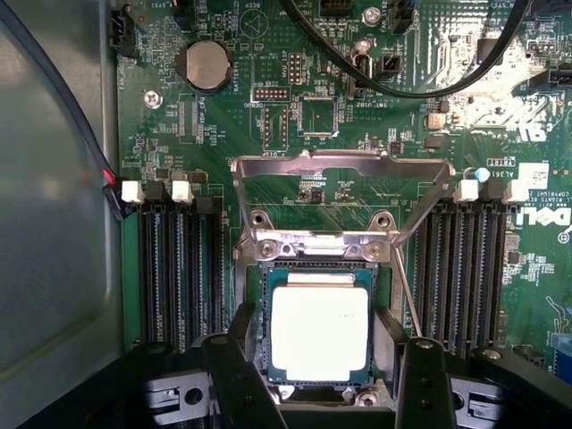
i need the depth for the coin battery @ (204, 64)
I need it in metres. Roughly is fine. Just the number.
0.15

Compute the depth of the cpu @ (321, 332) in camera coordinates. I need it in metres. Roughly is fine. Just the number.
0.16

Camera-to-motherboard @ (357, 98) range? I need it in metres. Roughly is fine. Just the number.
0.15

